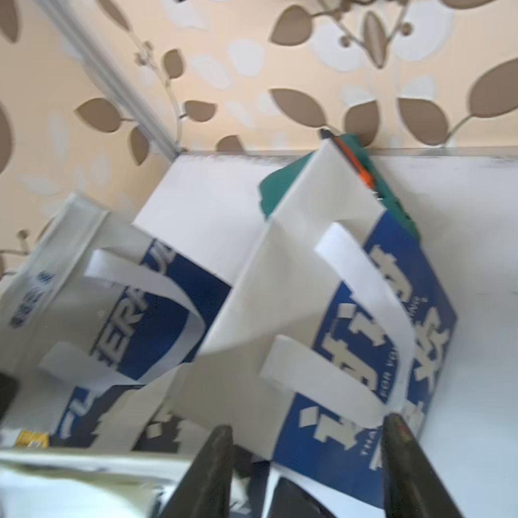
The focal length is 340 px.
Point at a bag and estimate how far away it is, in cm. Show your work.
Location: (305, 366)
Endpoints: (271, 458), (391, 215)
Size in the image = sqrt((391 - 271)^2 + (458 - 215)^2) = 271 px
True size ≈ 18.6 cm
Depth = focal length * true size / size in the image = 340 * 18.6 / 271 = 23.3 cm
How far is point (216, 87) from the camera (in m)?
0.659
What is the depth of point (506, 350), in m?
0.365
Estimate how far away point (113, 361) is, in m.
0.329
